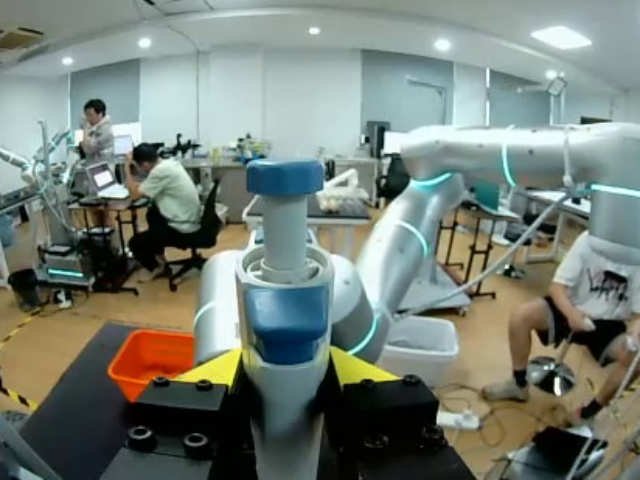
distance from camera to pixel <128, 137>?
Around 462.7 centimeters.

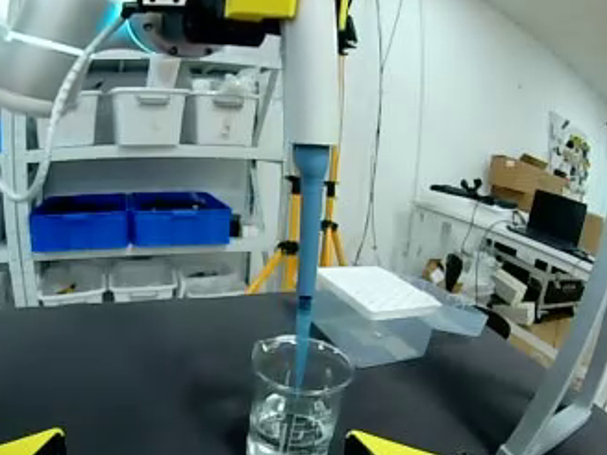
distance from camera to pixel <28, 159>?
Around 126.2 centimeters.

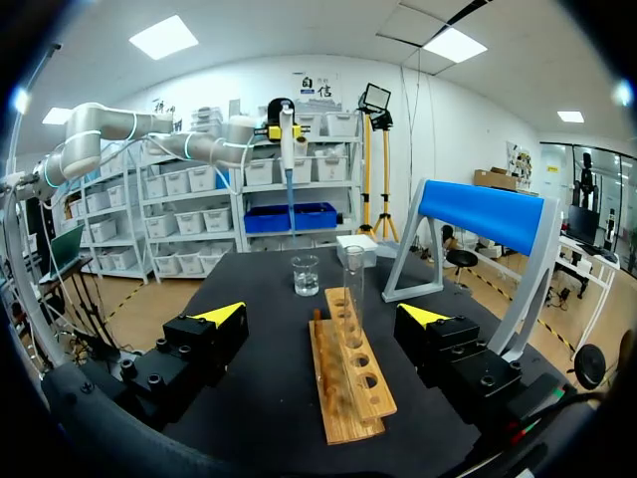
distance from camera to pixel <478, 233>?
Around 23.4 centimeters.

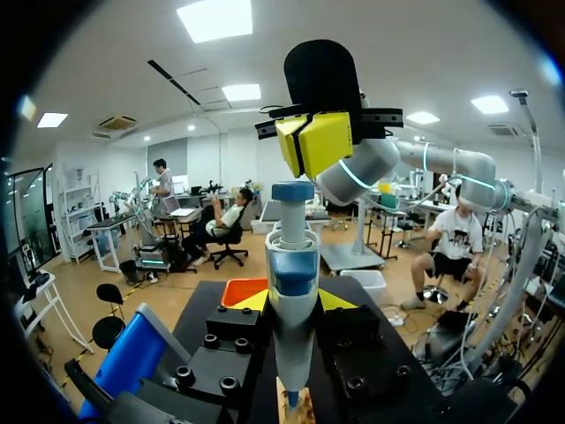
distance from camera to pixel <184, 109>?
Around 272.9 centimeters.

